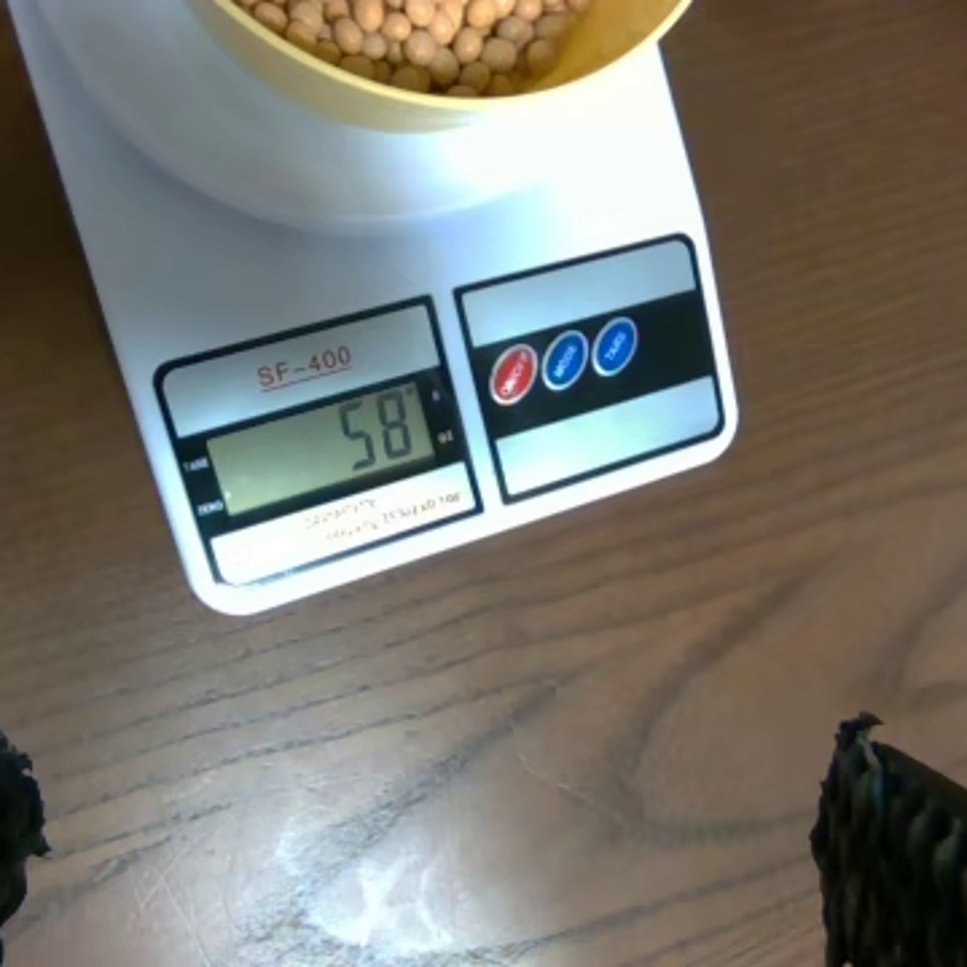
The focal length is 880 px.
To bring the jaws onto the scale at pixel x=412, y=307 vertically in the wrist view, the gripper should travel 2 centimeters up.
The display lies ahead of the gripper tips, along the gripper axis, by 12 centimeters.
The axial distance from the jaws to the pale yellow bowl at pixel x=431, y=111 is 9 centimeters.
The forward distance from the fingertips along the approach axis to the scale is 14 centimeters.
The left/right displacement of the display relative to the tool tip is 3 centimeters left.
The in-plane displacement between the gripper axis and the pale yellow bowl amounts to 0 centimeters right and 6 centimeters up.
